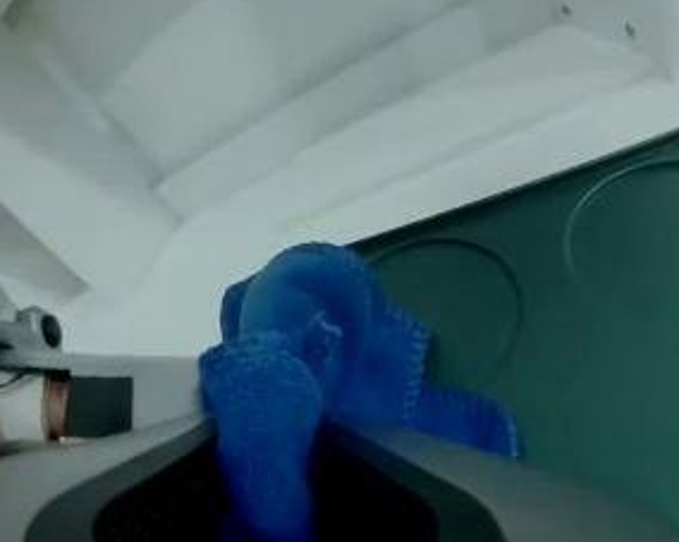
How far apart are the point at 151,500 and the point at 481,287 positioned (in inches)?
4.84

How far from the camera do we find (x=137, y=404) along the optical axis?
9.9cm

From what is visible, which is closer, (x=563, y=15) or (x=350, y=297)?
(x=350, y=297)

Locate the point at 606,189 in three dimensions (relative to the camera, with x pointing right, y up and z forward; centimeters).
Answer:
(10.8, 3.0, 13.0)

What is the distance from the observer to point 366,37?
44.2 centimetres

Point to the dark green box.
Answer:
(673, 330)

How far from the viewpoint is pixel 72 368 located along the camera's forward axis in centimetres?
9.3

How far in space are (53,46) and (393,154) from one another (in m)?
0.606

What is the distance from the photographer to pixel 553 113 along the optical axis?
287 mm

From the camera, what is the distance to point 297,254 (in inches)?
4.61

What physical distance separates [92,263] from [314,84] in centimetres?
42.5

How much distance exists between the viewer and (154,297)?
463 mm

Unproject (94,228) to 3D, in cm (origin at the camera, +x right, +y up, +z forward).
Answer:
(-37.3, 6.2, 47.3)

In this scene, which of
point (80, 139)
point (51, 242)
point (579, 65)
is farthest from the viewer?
point (80, 139)

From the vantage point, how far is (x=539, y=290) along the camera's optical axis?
0.397ft

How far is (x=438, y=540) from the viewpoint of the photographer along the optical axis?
5.1 cm

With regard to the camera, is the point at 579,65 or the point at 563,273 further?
the point at 579,65

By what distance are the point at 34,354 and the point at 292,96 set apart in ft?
1.651
